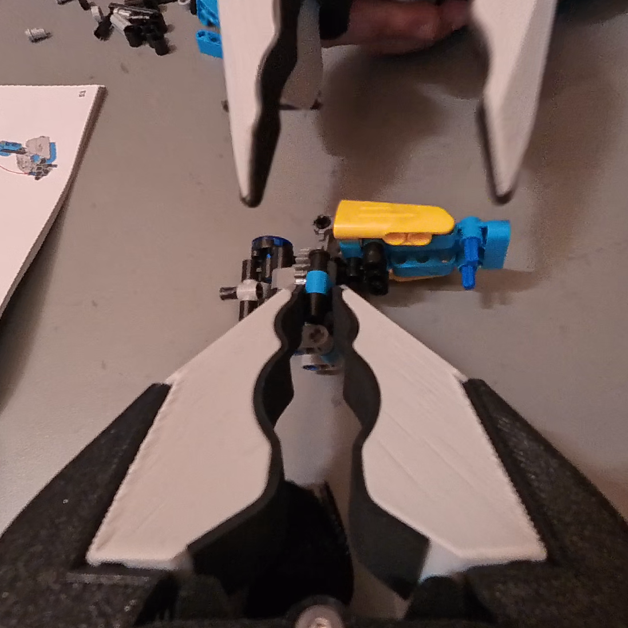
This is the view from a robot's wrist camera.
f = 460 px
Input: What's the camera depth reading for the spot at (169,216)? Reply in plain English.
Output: Around 0.212 m.
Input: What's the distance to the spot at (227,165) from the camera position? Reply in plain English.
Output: I'd say 0.223 m.
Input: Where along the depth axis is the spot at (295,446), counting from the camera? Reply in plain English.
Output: About 0.162 m from the camera.
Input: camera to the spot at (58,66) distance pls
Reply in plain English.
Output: 0.263 m.
